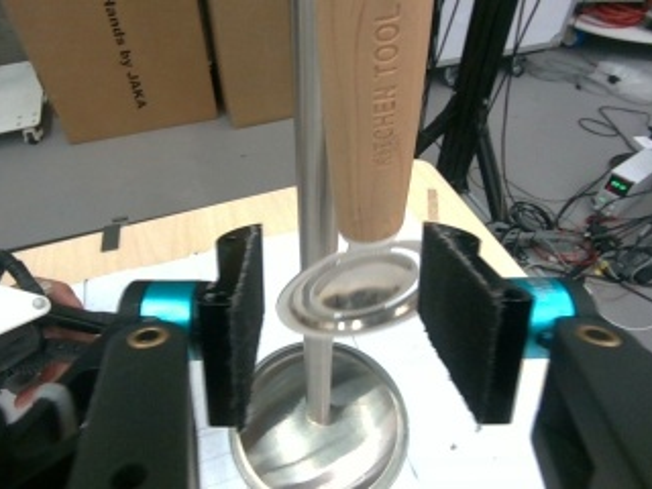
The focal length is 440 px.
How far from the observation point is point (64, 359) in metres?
0.28

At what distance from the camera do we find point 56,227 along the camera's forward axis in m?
1.46

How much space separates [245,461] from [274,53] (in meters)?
1.65

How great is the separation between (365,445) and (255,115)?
1.70 meters

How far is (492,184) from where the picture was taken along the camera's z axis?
1.33 m

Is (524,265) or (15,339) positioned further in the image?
(524,265)

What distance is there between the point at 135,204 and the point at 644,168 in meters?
1.65

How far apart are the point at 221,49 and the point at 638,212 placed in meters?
1.51

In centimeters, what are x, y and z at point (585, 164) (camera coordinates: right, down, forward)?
(94.6, -29.5, 167.7)

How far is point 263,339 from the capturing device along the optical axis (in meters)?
0.42

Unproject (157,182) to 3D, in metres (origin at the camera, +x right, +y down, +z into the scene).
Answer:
(-0.633, -0.234, 1.626)

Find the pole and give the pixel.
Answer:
(306, 121)

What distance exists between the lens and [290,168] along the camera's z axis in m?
1.70

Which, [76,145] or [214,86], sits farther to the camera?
[214,86]

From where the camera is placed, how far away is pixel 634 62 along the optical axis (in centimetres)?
219.5

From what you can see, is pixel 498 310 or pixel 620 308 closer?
pixel 498 310

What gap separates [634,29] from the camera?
2.14m

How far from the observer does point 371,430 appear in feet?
1.19
